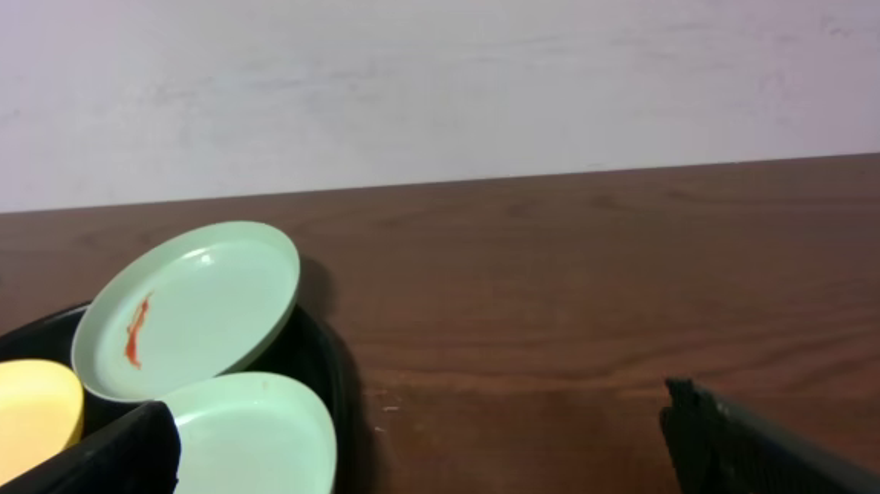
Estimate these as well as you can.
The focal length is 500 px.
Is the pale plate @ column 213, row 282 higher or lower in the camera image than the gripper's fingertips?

In the camera image, the pale plate @ column 213, row 282 appears higher than the gripper's fingertips.

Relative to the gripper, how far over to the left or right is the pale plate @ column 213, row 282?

About 16.7 centimeters to the left, I think.

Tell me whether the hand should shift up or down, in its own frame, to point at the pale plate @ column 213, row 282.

Move down.

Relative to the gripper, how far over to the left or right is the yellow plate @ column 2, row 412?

About 29.1 centimeters to the left, I think.

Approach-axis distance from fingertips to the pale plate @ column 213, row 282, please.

Roughly 30.0 centimeters.

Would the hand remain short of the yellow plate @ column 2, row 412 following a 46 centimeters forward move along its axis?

no

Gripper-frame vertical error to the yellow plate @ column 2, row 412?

It's 17.9 centimeters down in the gripper's frame.

